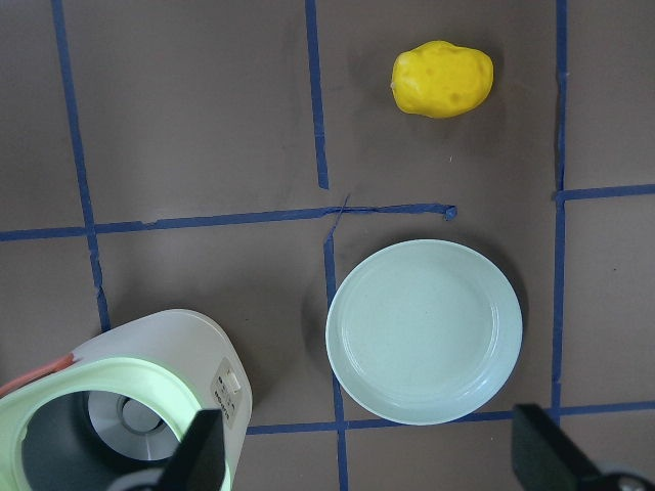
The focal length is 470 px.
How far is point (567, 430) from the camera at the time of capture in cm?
52.8

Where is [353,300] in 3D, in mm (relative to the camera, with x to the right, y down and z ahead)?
(20, 60, 487)

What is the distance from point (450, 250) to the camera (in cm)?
47.1

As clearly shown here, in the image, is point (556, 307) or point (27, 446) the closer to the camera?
point (27, 446)

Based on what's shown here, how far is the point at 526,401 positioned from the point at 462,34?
392 millimetres

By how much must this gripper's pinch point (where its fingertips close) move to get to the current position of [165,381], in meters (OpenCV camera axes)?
(-0.136, 0.043, 0.192)

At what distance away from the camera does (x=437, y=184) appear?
1.572 ft

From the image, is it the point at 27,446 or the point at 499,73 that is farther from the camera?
the point at 499,73

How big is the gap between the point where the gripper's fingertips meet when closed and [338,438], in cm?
40.8

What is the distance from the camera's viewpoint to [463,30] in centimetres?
45.1

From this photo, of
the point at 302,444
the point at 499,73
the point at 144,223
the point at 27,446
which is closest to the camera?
the point at 27,446

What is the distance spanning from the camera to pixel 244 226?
48.9cm

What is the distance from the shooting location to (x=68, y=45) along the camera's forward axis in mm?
458

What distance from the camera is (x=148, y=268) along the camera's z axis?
0.499 metres

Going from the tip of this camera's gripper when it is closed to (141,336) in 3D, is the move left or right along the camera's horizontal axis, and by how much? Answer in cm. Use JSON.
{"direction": "left", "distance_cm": 17.6}

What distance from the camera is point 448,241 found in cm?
46.7

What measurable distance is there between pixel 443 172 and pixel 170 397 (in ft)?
1.059

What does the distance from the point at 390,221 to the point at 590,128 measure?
217 millimetres

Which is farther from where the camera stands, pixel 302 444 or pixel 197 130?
pixel 302 444

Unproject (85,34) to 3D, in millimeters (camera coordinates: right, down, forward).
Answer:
(-240, -202, 455)

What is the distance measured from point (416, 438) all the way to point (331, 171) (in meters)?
0.312

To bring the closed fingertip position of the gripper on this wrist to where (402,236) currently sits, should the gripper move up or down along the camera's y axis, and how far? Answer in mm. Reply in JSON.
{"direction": "up", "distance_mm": 66}

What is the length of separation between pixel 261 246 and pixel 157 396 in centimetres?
19.5

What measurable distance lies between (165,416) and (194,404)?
0.090 ft

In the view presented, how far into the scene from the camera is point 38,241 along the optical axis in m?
0.495

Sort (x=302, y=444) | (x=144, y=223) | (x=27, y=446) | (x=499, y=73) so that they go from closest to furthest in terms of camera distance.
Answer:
(x=27, y=446)
(x=499, y=73)
(x=144, y=223)
(x=302, y=444)

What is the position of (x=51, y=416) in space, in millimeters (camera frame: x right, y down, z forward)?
(-246, 152, 410)
